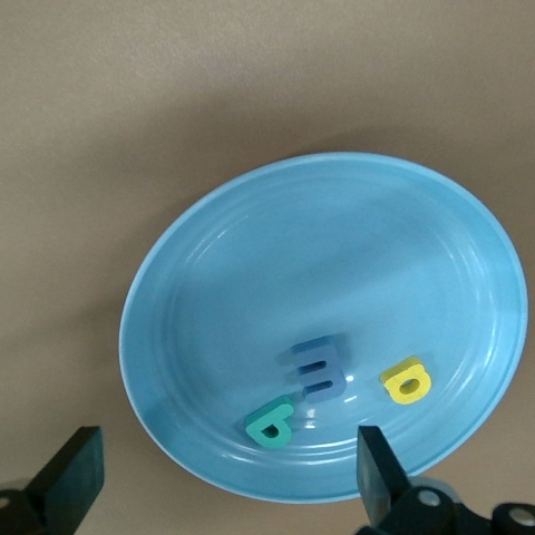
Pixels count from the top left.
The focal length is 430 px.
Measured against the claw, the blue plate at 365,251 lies right.
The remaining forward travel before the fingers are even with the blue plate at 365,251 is 5.2 cm.
